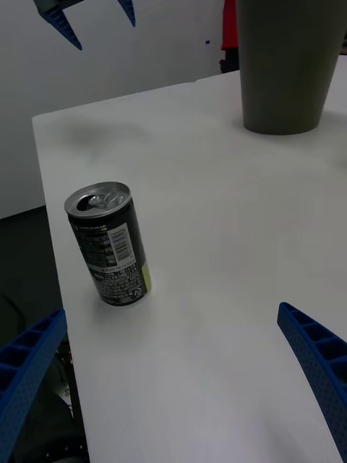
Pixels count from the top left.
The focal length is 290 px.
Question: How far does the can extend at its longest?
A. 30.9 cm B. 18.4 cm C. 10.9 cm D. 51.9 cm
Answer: C. 10.9 cm

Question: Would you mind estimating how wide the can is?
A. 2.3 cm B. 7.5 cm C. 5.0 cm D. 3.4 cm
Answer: C. 5.0 cm

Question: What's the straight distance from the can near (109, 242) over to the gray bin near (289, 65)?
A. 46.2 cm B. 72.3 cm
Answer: A. 46.2 cm

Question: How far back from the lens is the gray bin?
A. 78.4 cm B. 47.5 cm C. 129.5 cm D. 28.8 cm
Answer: B. 47.5 cm

